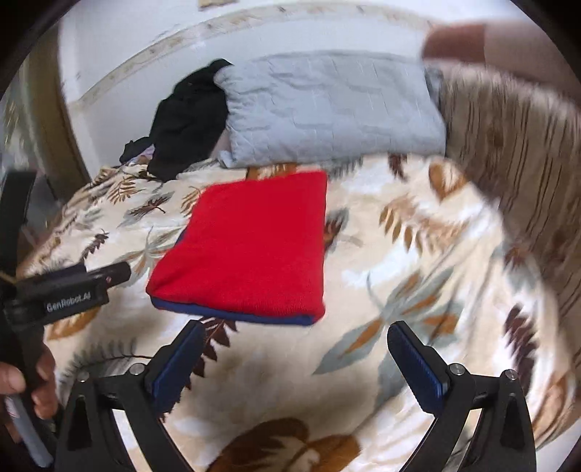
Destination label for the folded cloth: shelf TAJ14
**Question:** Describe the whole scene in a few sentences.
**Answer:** A bed is covered with a pale sheet printed with brown, orange and grey-green leaves, and a red cloth with a dark blue edge lies on it. A grey pillow and a crumpled black item sit near the white headboard. Black gripper parts show at the bottom, and a person's fingers are visible at the left edge.

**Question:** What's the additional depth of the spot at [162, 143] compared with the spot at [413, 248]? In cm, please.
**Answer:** 25.7 cm.

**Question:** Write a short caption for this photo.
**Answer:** Folded cloth on a leaf-print bed

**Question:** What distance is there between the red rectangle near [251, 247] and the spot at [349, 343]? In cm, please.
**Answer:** 14.3 cm.

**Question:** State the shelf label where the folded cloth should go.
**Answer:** Shelf TAJ14

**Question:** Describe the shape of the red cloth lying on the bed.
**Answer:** It is a flat, roughly four-sided shape with soft, uneven edges.

